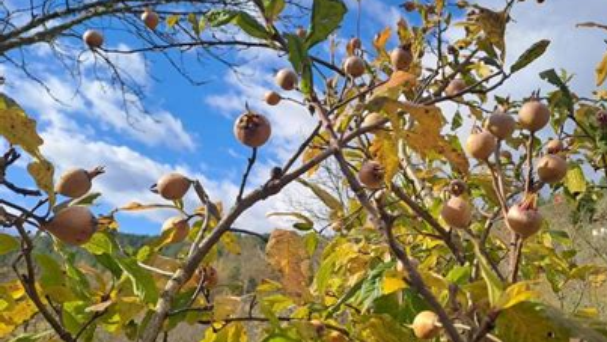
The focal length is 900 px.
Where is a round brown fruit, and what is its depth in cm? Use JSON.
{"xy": [73, 225], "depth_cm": 71.9}
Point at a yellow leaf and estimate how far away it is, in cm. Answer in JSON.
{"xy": [289, 262], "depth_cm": 82.2}
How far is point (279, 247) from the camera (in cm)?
82.0
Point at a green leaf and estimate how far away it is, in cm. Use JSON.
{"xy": [324, 15], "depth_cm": 81.6}
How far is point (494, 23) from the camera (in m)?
0.91
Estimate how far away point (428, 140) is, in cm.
79.1
